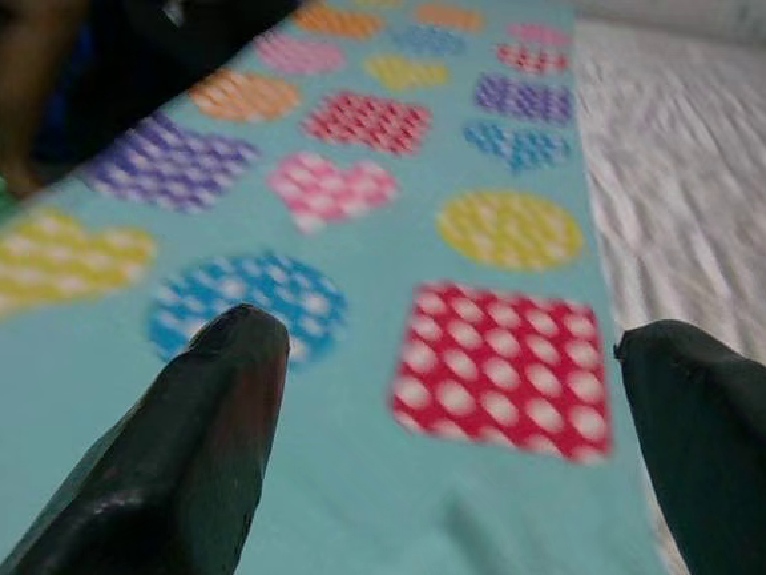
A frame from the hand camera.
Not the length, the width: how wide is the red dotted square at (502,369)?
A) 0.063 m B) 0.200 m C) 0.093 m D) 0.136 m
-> D)
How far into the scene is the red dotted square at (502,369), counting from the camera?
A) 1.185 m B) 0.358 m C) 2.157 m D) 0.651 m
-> B)
